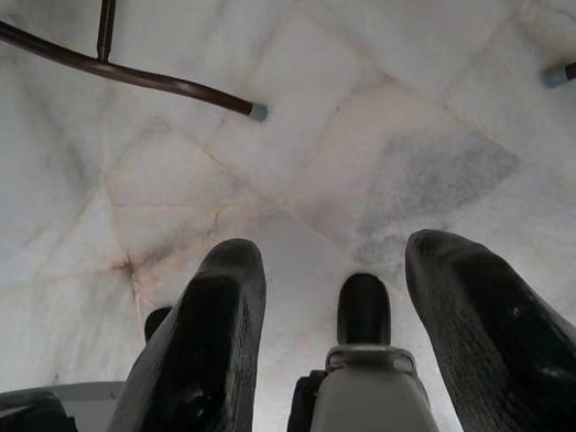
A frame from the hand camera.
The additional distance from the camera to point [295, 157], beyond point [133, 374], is 60.6cm.
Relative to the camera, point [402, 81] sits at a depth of 65.6cm.
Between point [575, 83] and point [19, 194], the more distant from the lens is point [19, 194].
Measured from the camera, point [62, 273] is 72.2cm away.
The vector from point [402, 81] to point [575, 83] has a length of 24.0cm.
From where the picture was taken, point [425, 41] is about 65.5cm away.
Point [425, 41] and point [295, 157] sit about 26.0cm from each other.
